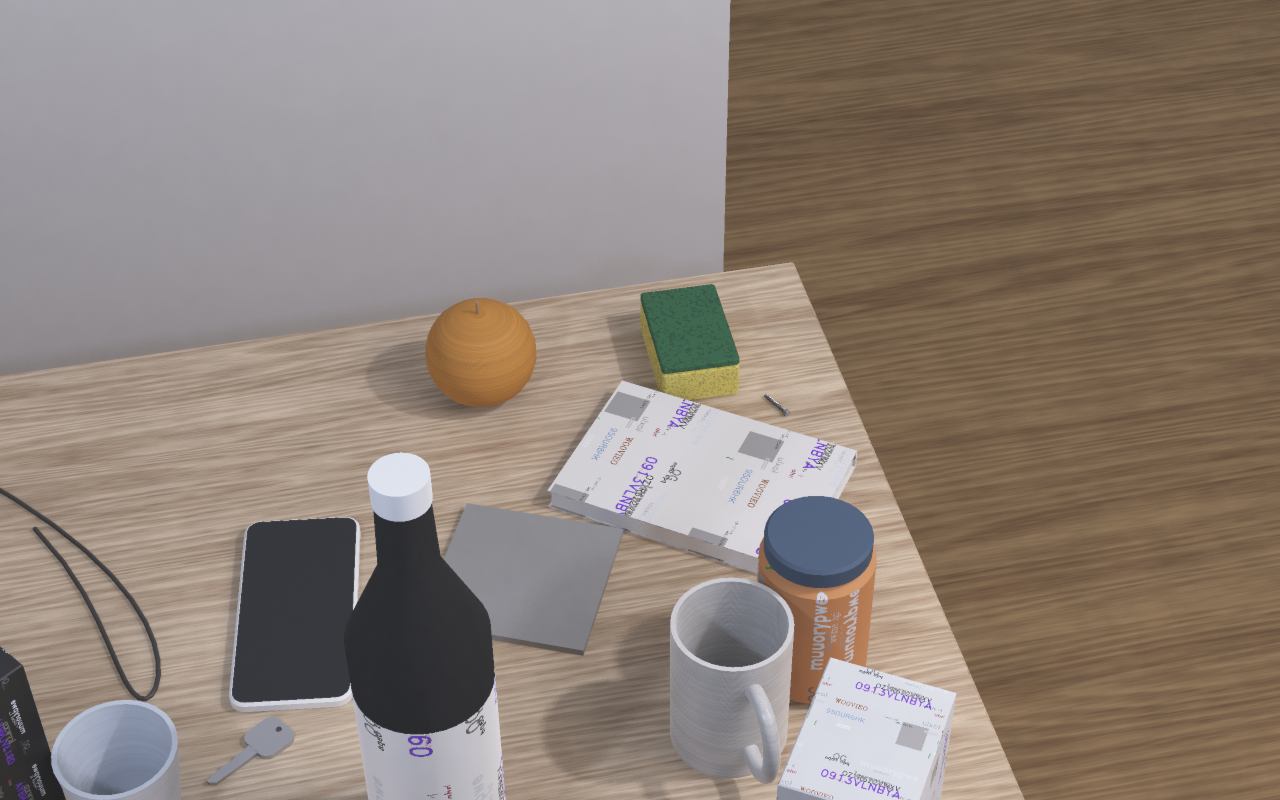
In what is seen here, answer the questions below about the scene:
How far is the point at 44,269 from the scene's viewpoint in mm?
1757

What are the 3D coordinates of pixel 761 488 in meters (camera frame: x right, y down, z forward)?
(0.081, 0.059, 1.397)

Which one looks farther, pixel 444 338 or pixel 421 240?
pixel 421 240

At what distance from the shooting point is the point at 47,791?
3.823 feet

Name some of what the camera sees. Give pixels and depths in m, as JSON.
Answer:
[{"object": "book", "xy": [693, 474], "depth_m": 1.407}, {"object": "key", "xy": [257, 745], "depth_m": 1.257}]

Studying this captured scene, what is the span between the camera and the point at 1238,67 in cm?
289.5

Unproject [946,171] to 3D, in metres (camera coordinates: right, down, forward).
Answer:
(0.399, -0.297, 2.724)

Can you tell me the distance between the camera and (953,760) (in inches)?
49.21

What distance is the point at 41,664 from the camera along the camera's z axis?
1309 millimetres

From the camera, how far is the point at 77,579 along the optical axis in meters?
1.359

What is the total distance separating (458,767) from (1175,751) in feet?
3.681

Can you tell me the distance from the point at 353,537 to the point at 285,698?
138mm

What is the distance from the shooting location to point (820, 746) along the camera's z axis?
3.462ft

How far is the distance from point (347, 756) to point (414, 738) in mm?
189

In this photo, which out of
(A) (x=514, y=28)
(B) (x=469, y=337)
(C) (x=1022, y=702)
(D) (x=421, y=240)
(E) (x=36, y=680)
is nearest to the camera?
(E) (x=36, y=680)

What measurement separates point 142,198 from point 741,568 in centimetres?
66.2

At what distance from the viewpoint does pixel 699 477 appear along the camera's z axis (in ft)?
4.610

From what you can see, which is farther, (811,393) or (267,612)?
(811,393)
